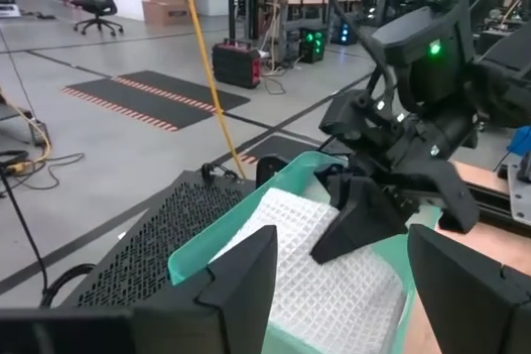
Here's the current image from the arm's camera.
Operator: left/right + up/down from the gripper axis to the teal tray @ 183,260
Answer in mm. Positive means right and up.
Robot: -119, -96
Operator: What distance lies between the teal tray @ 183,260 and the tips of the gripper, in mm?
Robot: 203
